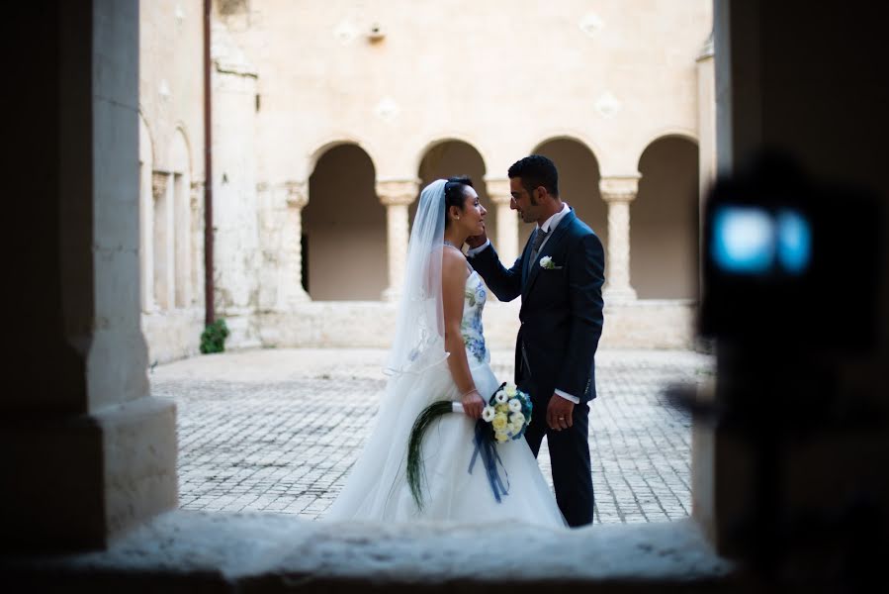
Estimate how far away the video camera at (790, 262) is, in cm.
145.8
